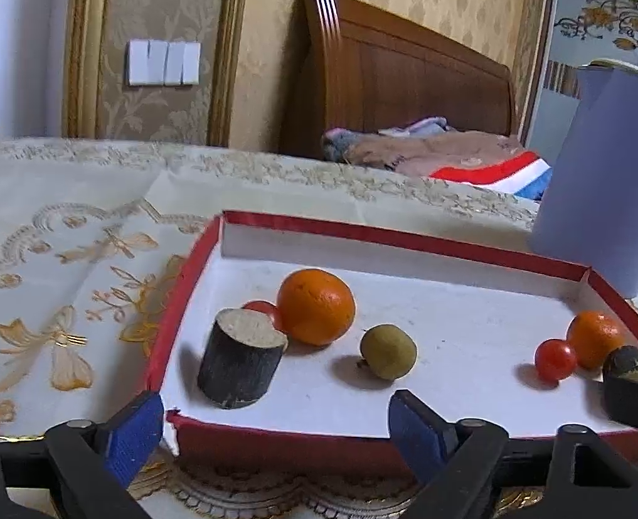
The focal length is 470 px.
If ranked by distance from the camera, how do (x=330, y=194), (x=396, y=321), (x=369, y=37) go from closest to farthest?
(x=396, y=321) < (x=330, y=194) < (x=369, y=37)

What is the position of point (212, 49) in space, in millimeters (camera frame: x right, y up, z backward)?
(-227, 473, -959)

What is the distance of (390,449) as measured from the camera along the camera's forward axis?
0.537 feet

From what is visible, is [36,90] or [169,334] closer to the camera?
[169,334]

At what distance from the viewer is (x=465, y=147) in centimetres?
149.0

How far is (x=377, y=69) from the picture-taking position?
136.9cm

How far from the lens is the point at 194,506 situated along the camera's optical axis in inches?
6.02

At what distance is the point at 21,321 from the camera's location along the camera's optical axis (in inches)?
8.78

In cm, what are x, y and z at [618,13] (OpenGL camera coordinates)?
(231.4, 188.2, -267.6)

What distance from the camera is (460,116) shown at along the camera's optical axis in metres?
1.924

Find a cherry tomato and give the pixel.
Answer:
[263,309]

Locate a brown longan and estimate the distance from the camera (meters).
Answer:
(386, 352), 0.232 meters

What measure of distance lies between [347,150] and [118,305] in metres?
0.972

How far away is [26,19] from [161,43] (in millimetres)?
286

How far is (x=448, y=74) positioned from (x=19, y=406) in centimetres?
191.8

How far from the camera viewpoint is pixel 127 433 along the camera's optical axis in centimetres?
10.4

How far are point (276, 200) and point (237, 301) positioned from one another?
0.199 meters

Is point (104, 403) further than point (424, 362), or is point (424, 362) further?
point (424, 362)

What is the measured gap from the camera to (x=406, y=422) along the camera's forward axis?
4.95 inches

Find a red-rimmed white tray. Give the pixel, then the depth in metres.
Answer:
[382,236], 0.341 metres

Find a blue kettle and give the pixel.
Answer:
(614,182)
